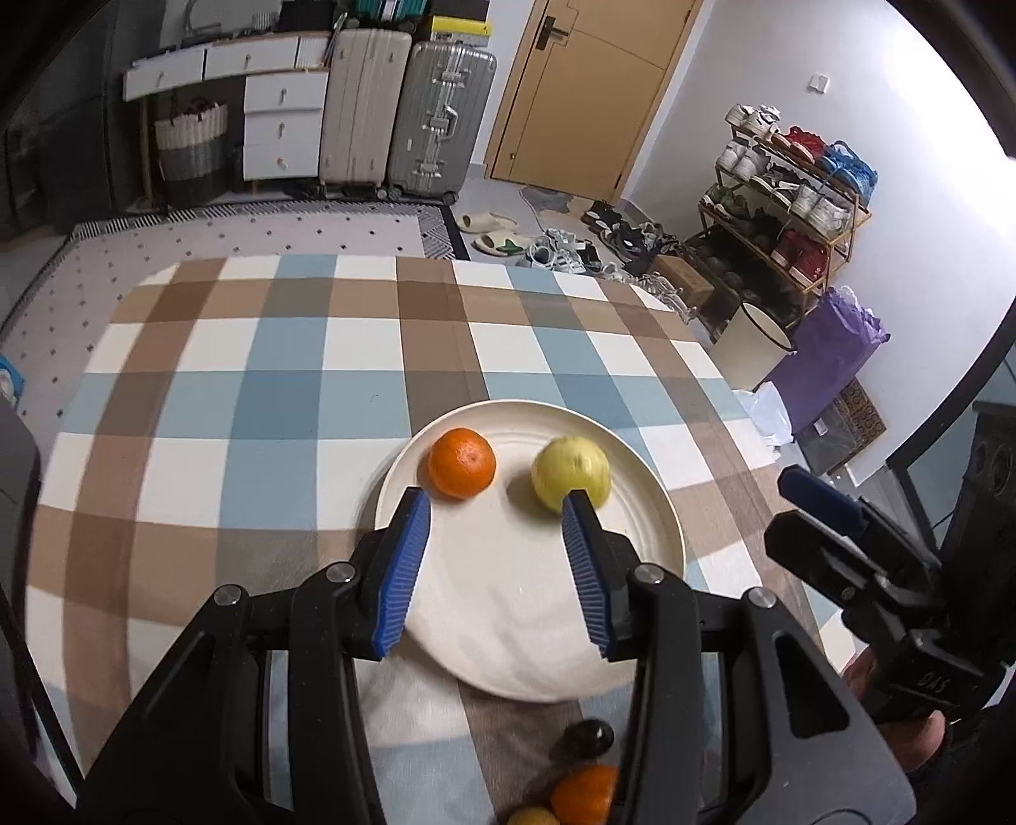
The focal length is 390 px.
Can you estimate how wide the orange near (460, 465) actually is, in cm? A rough figure will do. Use a full sentence.
Answer:
Side to side, the width of the orange near (460, 465) is about 4 cm.
Estimate depth: the plate. (in cm) A rough figure will do. Use a full sentence.
Answer:
The distance from the camera to the plate is 20 cm.
